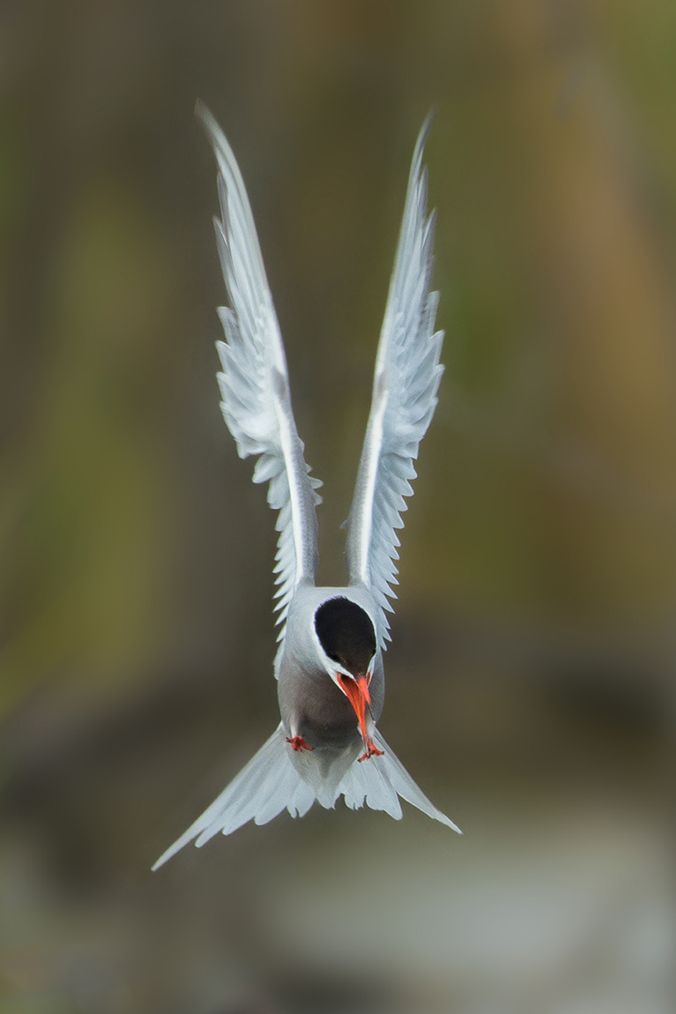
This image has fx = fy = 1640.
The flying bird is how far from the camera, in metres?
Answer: about 0.97 m
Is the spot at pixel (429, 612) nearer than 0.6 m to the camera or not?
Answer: no
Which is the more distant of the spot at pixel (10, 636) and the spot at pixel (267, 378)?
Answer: the spot at pixel (10, 636)
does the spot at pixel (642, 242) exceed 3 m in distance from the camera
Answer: no
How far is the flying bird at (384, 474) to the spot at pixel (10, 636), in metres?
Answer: about 0.43 m
